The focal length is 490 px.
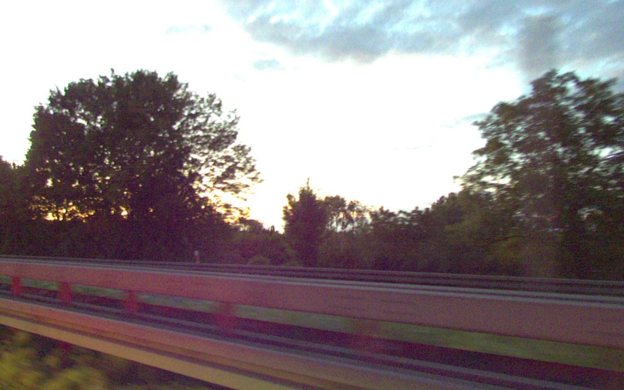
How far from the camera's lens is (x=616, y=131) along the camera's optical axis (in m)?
27.9

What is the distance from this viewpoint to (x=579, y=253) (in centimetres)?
2762

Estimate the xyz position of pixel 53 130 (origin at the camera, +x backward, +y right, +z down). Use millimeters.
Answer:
(-30635, -16946, -4167)

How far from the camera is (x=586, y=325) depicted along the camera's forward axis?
10.2 metres

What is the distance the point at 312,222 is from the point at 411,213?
673 centimetres

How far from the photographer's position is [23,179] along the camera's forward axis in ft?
108

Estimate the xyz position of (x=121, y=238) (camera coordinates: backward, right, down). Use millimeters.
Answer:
(-29354, -11935, 2638)

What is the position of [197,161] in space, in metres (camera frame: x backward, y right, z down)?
(-26.79, -6.36, -1.84)

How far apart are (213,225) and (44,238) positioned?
1589 cm

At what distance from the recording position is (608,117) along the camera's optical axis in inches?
1186

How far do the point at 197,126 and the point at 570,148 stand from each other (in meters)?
20.4

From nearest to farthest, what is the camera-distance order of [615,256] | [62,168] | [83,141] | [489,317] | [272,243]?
1. [489,317]
2. [615,256]
3. [62,168]
4. [83,141]
5. [272,243]

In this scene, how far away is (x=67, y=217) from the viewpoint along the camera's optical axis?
32590mm

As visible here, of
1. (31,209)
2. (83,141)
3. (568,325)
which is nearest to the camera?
(568,325)

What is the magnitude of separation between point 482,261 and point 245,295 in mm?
16807

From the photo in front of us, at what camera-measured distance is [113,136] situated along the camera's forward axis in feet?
90.3

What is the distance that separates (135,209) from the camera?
88.8ft

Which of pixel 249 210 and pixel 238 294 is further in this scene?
pixel 249 210

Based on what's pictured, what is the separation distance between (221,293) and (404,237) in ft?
59.0

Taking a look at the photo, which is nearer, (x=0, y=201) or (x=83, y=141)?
(x=83, y=141)

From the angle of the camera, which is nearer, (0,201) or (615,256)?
(615,256)

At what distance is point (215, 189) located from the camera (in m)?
27.0

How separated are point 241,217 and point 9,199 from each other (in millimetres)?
18181
